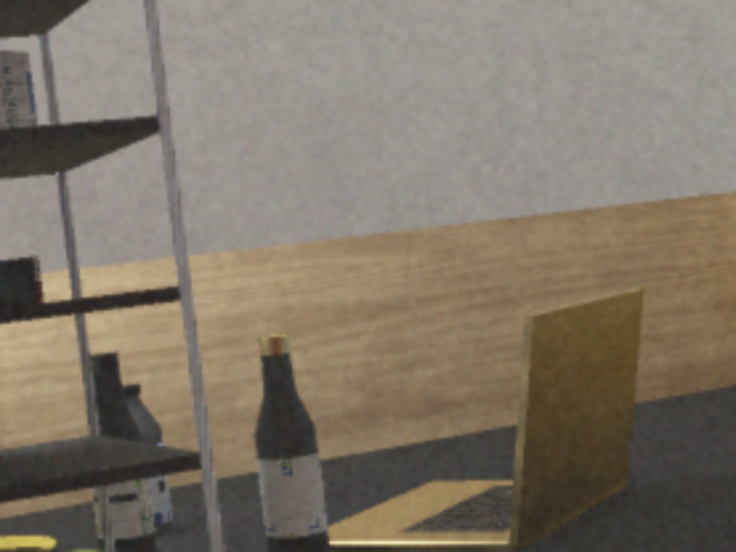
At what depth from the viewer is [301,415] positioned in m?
1.398

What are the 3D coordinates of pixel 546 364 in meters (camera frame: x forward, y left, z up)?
(1.430, -0.166, -0.085)

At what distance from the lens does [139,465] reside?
3.804 feet

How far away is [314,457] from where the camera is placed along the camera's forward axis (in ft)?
4.593

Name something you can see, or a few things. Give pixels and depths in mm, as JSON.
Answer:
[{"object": "laptop", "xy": [551, 444], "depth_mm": 1467}, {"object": "bottle", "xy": [288, 471], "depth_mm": 1384}]

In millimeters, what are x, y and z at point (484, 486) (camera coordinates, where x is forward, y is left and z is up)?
(1748, -136, -249)

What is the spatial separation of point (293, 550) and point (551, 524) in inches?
10.67

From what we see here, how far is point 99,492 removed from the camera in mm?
1445

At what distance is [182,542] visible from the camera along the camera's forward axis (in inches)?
64.49

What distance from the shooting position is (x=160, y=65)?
1180 mm

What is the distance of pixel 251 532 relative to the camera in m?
1.664

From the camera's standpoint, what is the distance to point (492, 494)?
1.680 meters
